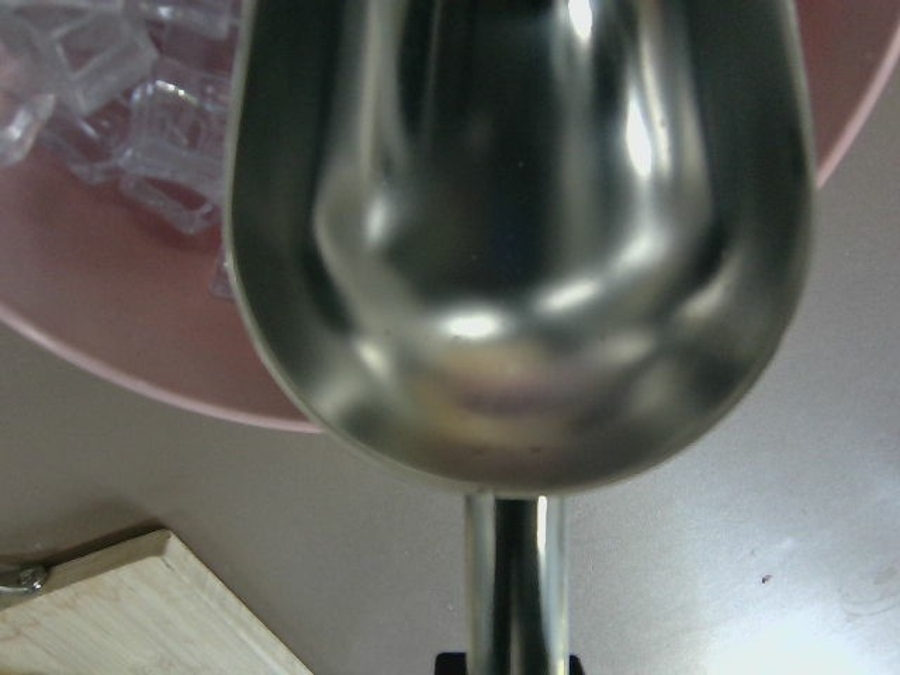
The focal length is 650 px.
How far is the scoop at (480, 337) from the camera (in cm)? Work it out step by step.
Actual size ≈ 10.0 cm
Endpoints: (255, 337), (781, 337)
Size in pixels = 781 - 255 = 526 px
Distance from the camera = focal length × actual size / size in pixels = 650 × 10.0 / 526 = 12.4 cm
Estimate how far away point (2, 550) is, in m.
0.293
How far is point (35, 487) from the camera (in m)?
0.275
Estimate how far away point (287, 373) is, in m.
0.114
